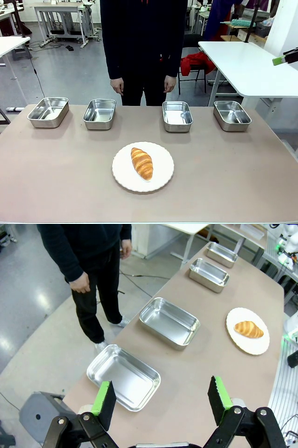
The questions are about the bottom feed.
Operator: Compare the depth of pixel (266, 373) and pixel (88, 424). Which is farther?
Robot: I'd go with pixel (266, 373).
Operator: camera to pixel (229, 315) distance pls
Robot: I'd estimate 634 millimetres.
Operator: Say which is more distant from the camera: the bread seen at (248, 329) or pixel (90, 334).
Robot: I'd go with pixel (90, 334).
Operator: Camera-to-pixel (27, 343) range?
Robot: 1446 millimetres or so.
Operator: Please compute the straight-line distance between the bread seen at (248, 329) and pixel (93, 306).
Robot: 902 millimetres or so.
Operator: Find the distance between pixel (93, 306) and the camera.
Robot: 1053 millimetres.
Operator: Could you estimate how far pixel (268, 309) is from the camera?
Robot: Pixel (268, 309) sits about 711 millimetres away.
